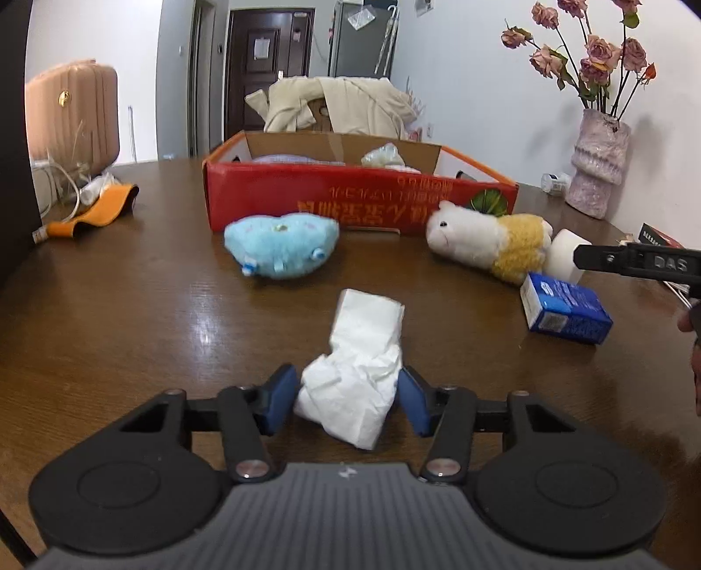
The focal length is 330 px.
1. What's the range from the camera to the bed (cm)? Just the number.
Not in this picture
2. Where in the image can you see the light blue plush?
(281, 246)
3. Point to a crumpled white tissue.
(359, 364)
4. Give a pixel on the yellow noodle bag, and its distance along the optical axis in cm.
No yellow noodle bag in this image
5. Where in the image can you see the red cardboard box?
(351, 197)
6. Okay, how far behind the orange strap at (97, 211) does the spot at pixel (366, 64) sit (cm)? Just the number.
209.1
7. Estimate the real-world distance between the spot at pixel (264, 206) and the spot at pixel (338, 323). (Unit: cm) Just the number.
16.5
